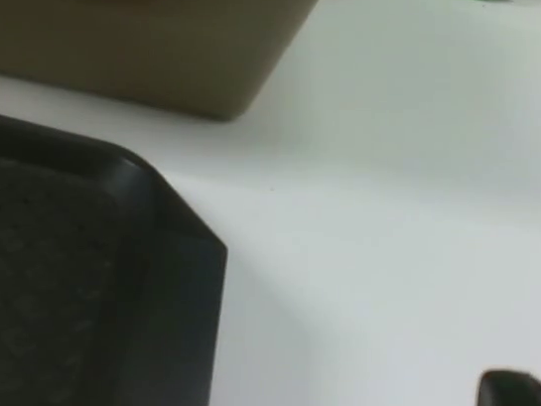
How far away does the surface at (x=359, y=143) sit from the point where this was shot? 44.0 cm.
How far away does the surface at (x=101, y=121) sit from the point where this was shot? 39.2 cm.
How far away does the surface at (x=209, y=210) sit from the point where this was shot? 36.6 cm.
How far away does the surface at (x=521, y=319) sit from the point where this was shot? 36.7 cm.
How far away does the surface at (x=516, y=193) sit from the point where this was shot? 44.4 cm.
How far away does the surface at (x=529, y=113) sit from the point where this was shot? 51.8 cm.
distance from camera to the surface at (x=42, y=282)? 30.6 cm.
